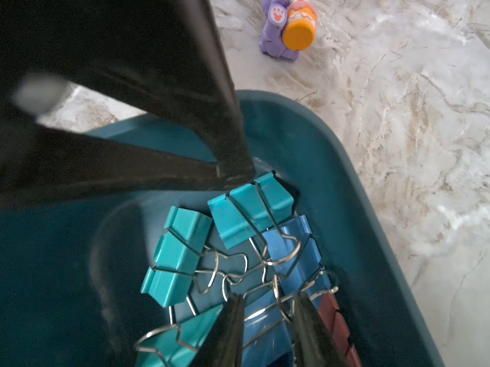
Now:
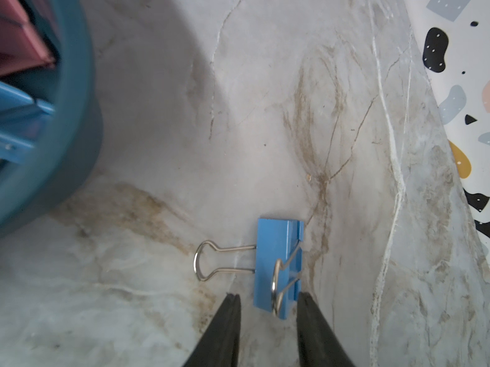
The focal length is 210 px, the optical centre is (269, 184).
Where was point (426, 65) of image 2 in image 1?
out of view
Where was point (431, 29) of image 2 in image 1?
out of view
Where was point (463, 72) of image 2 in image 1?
out of view
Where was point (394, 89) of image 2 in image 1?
out of view
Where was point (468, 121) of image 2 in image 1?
out of view
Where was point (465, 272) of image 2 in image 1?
out of view
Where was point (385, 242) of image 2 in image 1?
out of view
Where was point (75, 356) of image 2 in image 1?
out of view
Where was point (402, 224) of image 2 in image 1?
out of view
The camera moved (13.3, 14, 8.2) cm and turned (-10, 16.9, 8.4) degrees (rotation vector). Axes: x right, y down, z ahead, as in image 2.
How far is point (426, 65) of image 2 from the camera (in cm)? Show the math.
In image 1: out of view, so can't triangulate
Depth ≈ 28.0 cm
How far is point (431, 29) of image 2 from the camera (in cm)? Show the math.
In image 1: out of view, so can't triangulate
Depth ≈ 26.1 cm
